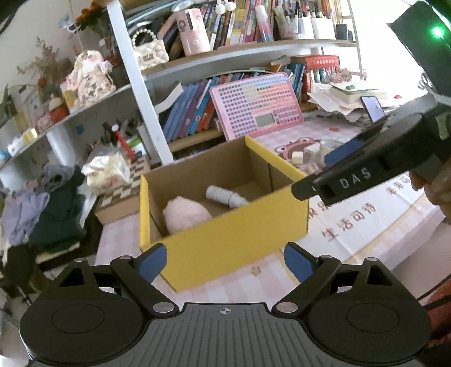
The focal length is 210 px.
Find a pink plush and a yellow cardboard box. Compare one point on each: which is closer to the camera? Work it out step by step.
Pink plush: at (182, 213), depth ≈ 35.6 cm
Yellow cardboard box: at (240, 236), depth ≈ 28.2 cm
Compare the depths: 28.2 < 35.6
Closer to the camera: yellow cardboard box
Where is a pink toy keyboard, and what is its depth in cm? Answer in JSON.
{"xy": [257, 106], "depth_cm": 70.8}
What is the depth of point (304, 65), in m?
0.727
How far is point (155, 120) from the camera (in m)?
0.630
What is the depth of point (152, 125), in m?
0.634
